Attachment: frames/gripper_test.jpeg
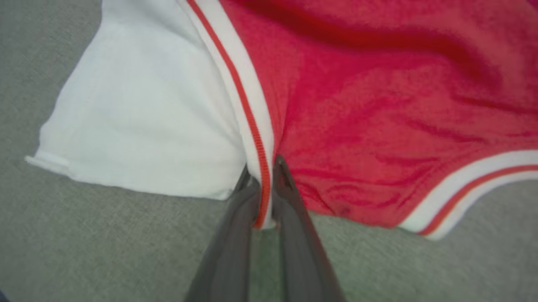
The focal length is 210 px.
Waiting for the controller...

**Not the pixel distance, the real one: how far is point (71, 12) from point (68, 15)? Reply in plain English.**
Point (71, 12) and point (68, 15) sit about 0.3 cm from each other.

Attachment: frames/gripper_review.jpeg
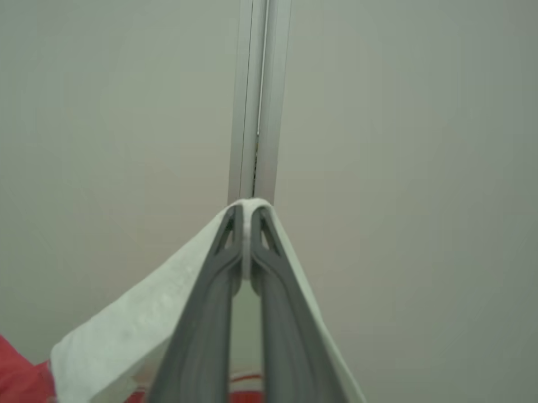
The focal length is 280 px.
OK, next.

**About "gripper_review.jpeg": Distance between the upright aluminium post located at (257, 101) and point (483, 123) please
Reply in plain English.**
Straight-line distance, the upright aluminium post located at (257, 101) to point (483, 123): 31.1 cm.

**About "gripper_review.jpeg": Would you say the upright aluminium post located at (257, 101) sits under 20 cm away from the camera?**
nope

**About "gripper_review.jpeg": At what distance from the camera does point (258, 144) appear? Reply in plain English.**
Along the camera's viewing axis, point (258, 144) is 41.6 cm out.

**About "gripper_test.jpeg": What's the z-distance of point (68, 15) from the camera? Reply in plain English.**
Looking through the camera, point (68, 15) is about 12.0 cm away.

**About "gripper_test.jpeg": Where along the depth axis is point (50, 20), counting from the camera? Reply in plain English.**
The depth of point (50, 20) is 11.9 cm.

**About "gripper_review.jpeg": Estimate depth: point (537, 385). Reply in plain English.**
Seen from the camera, point (537, 385) lies at a depth of 38.9 cm.

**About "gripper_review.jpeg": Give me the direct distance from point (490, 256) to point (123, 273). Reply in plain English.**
The straight-line distance between point (490, 256) and point (123, 273) is 55.3 cm.

